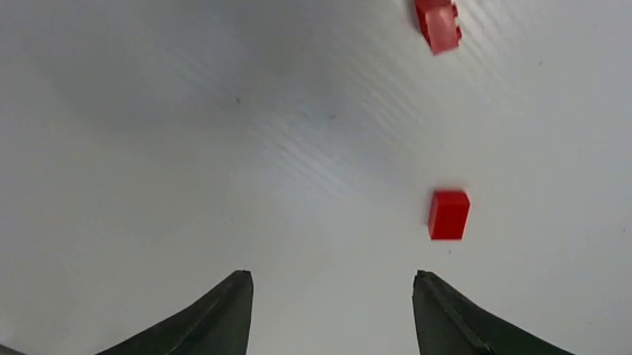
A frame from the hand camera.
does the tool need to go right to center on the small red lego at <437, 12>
yes
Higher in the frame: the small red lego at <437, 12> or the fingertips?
The small red lego at <437, 12> is higher in the frame.
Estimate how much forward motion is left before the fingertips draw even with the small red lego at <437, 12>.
I'd say 7.1 cm.
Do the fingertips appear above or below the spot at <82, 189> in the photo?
The fingertips appear below the spot at <82, 189> in the photo.
